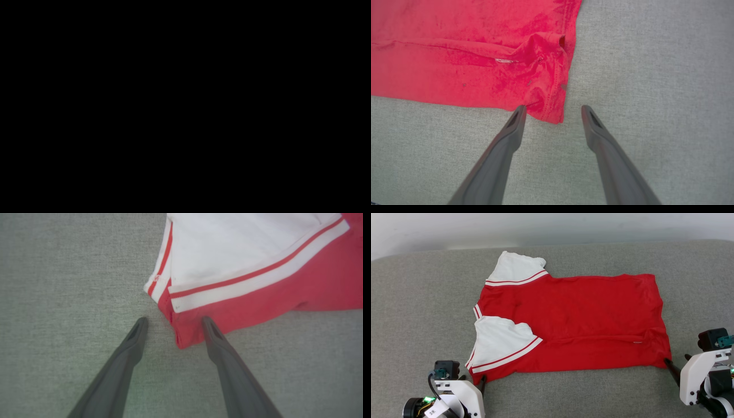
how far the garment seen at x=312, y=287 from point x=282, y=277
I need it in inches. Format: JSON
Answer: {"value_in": 1.0}
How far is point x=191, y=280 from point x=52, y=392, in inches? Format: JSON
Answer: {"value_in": 5.2}
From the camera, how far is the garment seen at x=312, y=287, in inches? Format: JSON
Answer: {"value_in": 4.3}
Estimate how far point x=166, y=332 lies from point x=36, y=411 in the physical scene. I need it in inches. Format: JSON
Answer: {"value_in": 4.5}
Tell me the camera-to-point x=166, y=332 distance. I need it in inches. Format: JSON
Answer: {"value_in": 4.2}
